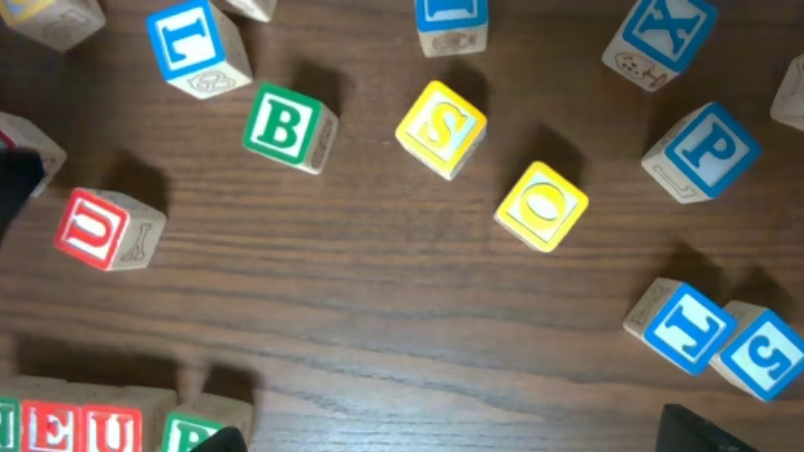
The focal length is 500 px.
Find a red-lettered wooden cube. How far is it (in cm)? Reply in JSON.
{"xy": [110, 226], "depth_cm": 22.9}
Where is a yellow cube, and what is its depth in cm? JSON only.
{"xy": [440, 129], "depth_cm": 21.6}
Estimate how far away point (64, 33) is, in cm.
24.3
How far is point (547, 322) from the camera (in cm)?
24.8
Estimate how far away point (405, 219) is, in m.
0.25
